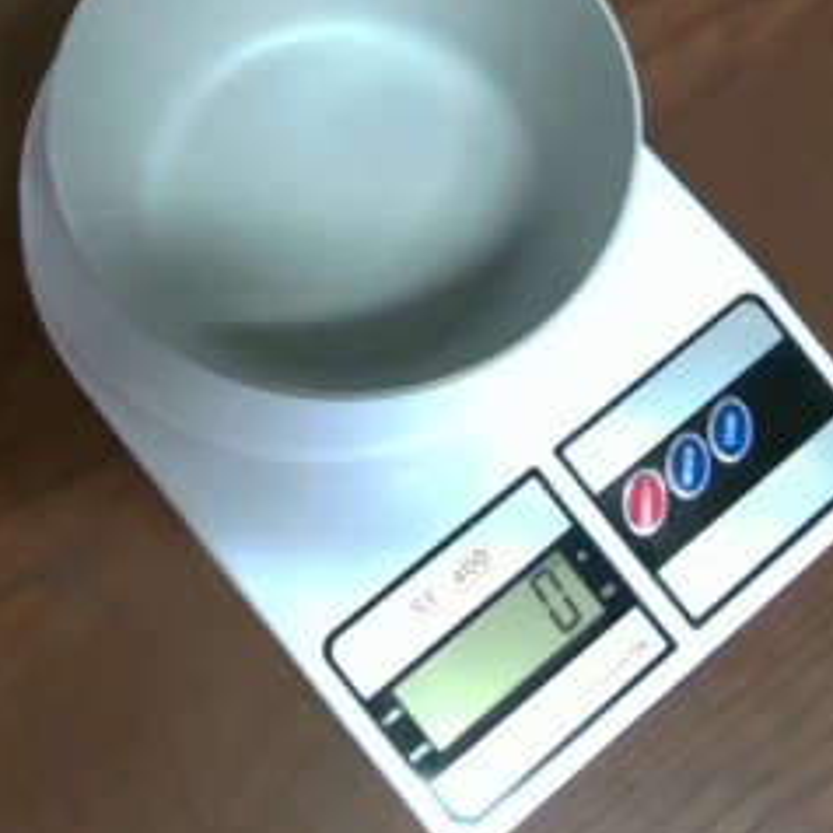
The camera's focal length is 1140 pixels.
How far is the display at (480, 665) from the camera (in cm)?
27.4
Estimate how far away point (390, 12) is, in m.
0.274
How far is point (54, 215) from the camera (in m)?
0.225
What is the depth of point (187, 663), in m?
0.282
